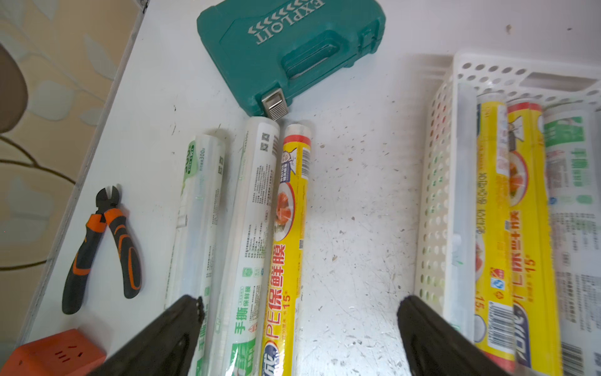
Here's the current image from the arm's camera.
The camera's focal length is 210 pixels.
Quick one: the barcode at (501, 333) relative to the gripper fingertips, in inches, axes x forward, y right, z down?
4.6, 8.0, 3.5
